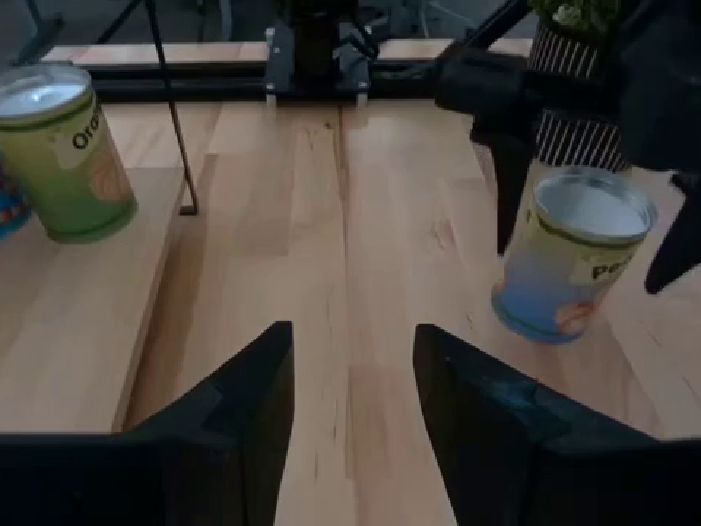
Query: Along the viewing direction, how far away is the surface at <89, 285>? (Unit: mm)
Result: 288
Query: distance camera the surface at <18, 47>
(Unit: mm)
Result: 2806
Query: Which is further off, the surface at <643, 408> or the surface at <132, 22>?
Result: surface at <132, 22>
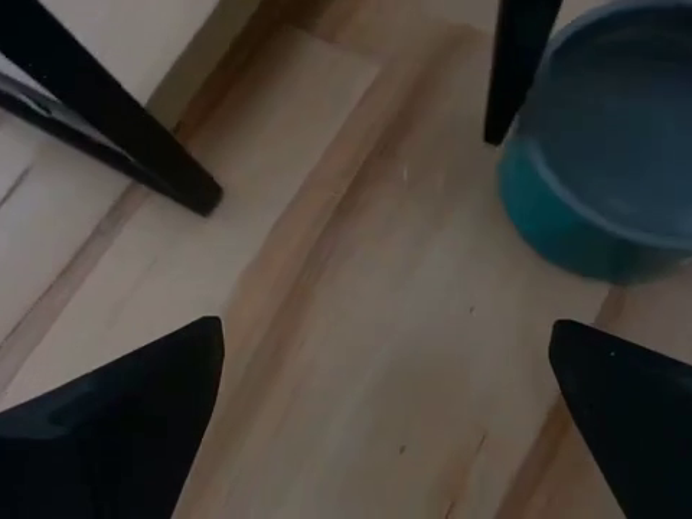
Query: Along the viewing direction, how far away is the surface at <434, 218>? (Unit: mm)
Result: 135
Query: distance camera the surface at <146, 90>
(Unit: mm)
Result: 107
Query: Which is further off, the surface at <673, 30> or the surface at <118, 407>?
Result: surface at <673, 30>
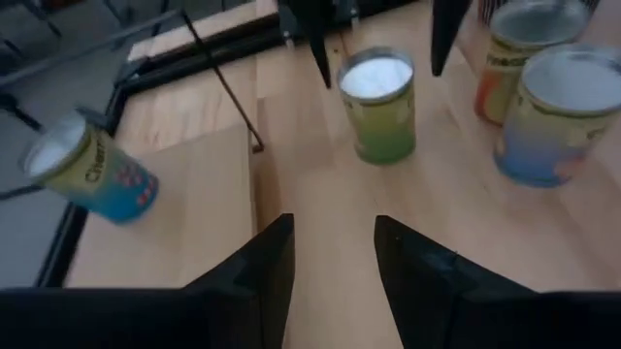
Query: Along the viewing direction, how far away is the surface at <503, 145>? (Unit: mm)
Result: 277
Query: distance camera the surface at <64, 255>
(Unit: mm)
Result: 363
